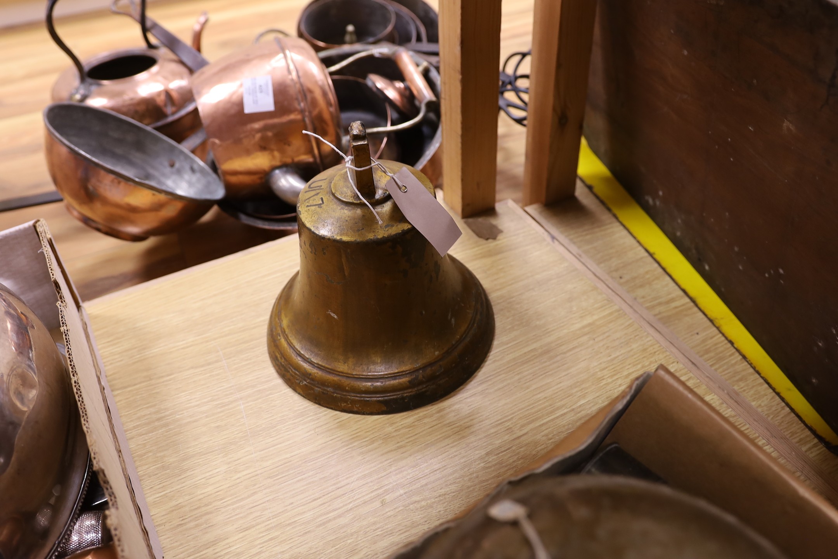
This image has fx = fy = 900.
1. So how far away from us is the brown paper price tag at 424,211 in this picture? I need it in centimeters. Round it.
Maybe 78 centimeters.
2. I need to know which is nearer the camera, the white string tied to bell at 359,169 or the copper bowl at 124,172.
The white string tied to bell, it seems.
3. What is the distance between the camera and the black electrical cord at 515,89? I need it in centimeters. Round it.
It's about 137 centimeters away.
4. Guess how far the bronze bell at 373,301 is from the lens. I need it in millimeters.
Depth: 808 millimeters.
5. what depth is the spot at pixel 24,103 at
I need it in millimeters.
1514 millimeters or so.
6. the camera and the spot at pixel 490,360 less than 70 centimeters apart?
no
